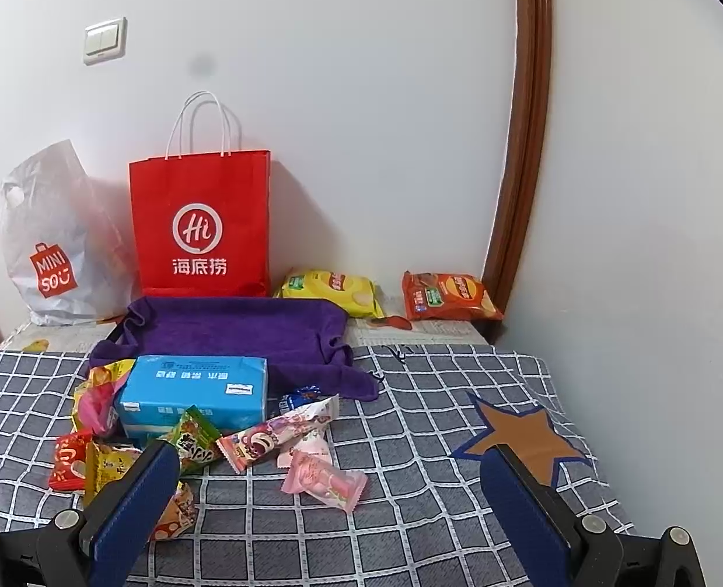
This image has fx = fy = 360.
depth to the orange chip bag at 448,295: 679 millimeters
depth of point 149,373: 321 millimeters
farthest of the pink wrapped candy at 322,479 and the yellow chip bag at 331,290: the yellow chip bag
